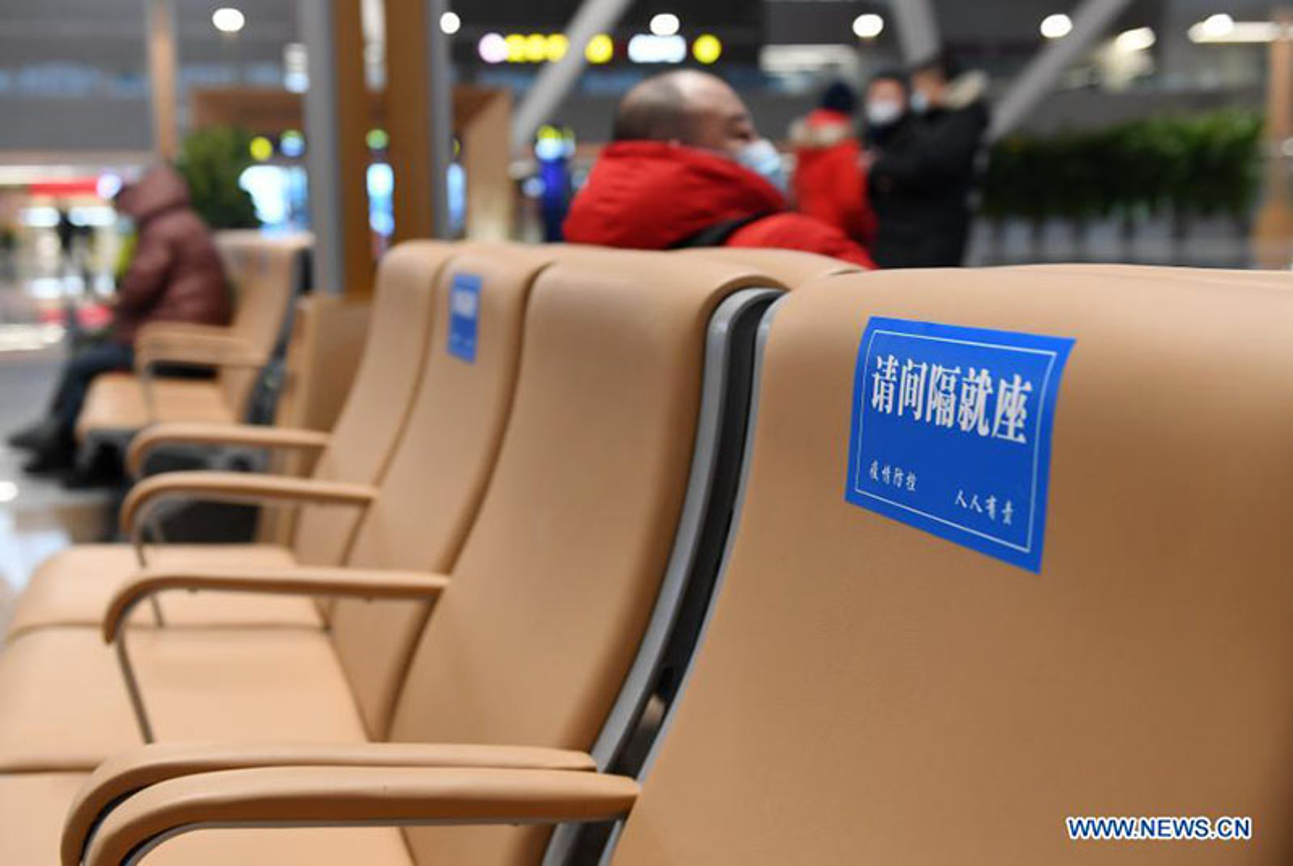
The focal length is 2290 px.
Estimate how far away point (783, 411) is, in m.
2.429
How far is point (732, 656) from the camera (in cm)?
245.5
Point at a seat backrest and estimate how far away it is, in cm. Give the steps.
Pixel: (437, 459)
Endpoints: (369, 731), (509, 246)
Apparent size = sqrt((509 - 369)^2 + (731 - 246)^2) = 505 px
Physical size: about 69.3 cm
Distance = focal length * physical size / apparent size = 2290 * 69.3 / 505 = 314.3 cm
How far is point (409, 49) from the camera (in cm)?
465.2
